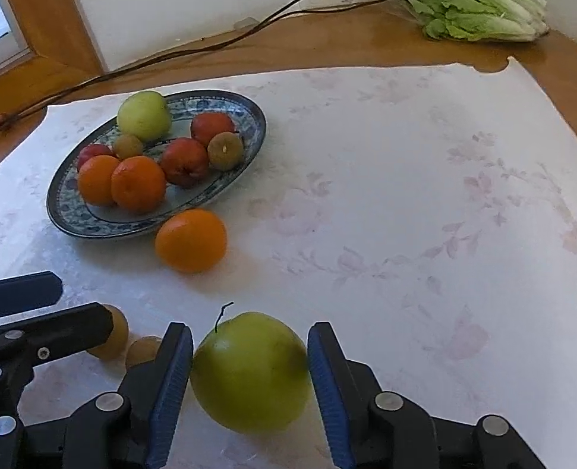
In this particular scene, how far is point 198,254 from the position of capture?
0.582ft

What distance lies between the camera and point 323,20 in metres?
0.480

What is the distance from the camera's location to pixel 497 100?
0.265 m

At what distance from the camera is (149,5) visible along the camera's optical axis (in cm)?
44.6

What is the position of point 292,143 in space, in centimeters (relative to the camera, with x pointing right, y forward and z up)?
(0.3, 26.1, 6.6)

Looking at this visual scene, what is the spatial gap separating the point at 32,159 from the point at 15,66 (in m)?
0.255

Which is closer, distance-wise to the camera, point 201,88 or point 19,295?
point 19,295

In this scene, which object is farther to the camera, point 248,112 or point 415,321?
point 248,112

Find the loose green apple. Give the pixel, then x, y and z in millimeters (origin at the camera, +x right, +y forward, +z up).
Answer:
(251,381), at (-11, 109, -46)

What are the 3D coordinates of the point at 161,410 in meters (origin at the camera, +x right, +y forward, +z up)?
(-0.029, 0.074, -0.041)

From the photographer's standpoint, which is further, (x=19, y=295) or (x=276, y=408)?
(x=19, y=295)

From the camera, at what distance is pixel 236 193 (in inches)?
9.13

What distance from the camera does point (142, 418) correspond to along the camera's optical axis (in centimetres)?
6.9

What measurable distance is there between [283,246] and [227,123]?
4.01 inches

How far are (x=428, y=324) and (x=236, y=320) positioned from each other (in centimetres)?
8.8

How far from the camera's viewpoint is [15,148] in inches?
14.89

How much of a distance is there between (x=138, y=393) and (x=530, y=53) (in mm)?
527

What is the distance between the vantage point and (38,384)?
0.153m
